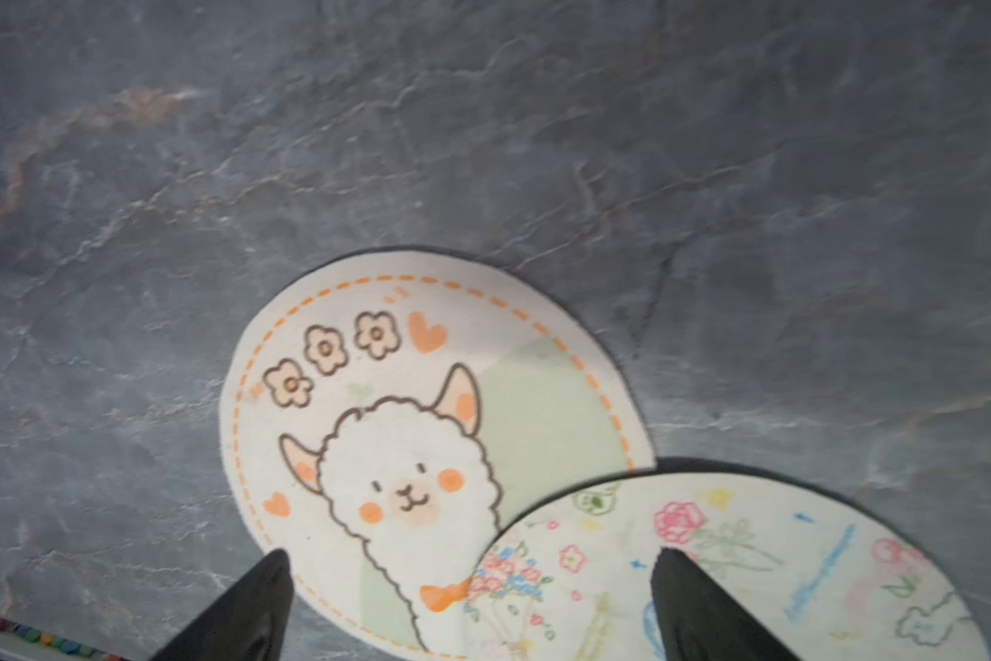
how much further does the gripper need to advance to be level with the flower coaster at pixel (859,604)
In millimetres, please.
About 25 millimeters
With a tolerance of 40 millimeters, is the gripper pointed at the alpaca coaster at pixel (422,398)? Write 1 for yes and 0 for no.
1
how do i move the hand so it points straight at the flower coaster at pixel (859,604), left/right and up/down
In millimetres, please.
Right by 134 millimeters; down by 46 millimeters
